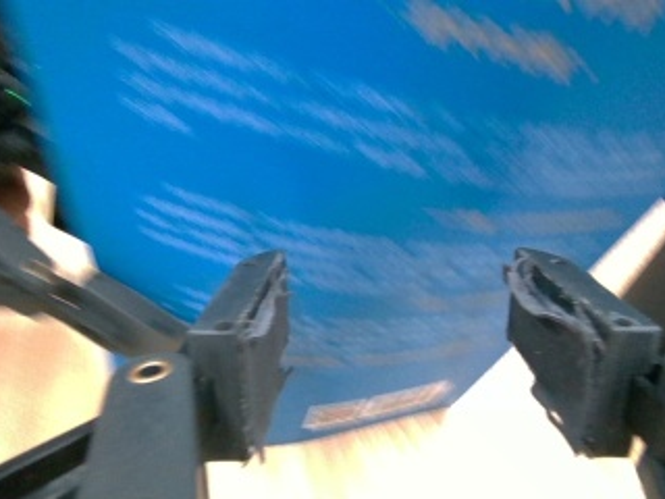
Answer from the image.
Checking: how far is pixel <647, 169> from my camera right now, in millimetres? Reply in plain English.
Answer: Relative to the camera, pixel <647, 169> sits at a depth of 130 millimetres.
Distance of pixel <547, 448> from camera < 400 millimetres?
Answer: yes
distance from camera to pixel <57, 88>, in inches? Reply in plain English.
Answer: From the lens, pixel <57, 88> is about 3.9 inches away.
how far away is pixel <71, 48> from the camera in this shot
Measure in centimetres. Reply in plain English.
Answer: The distance from the camera to pixel <71, 48> is 9.2 centimetres.
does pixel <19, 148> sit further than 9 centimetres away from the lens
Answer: yes
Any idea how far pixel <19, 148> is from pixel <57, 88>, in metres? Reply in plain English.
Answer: Between pixel <19, 148> and pixel <57, 88>, the distance is 0.068 metres.
